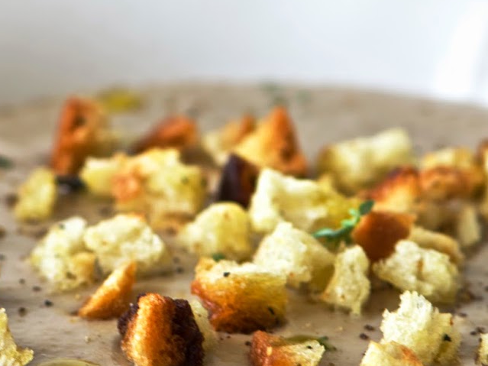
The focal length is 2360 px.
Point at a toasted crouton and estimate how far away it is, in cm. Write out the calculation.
Pixel: (295, 203)
Opposite edges: (251, 201), (349, 207)
Apparent size = sqrt((349 - 251)^2 + (207 - 201)^2) = 98 px
Actual size: about 1.8 cm
Distance = focal length * actual size / apparent size = 2360 * 1.8 / 98 = 43.3 cm
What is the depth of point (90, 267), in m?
0.434
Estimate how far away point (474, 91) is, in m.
0.519
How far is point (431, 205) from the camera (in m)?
0.453
